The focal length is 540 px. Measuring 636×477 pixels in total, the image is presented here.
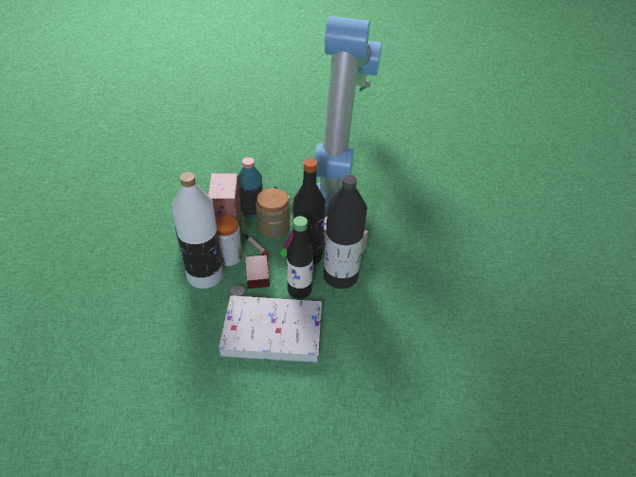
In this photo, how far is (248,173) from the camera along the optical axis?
1.388m

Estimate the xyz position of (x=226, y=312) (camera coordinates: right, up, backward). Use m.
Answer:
(-0.207, -0.169, -1.223)

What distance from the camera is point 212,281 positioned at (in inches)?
51.21

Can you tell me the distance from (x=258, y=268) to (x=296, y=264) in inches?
5.80

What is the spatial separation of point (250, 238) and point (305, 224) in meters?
0.308

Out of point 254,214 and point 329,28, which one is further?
point 254,214

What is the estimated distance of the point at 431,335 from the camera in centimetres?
123.0

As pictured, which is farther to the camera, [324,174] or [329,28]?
[324,174]

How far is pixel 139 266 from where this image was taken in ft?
4.430

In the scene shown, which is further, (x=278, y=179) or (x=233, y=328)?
(x=278, y=179)

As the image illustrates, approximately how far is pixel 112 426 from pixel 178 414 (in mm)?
126

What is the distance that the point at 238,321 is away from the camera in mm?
1208

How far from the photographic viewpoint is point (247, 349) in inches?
45.54

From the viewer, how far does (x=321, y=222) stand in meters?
1.279

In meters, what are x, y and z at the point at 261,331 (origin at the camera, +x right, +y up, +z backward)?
(-0.125, -0.206, -1.190)

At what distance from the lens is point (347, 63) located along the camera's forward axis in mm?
1295

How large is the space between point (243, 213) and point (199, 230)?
316 millimetres
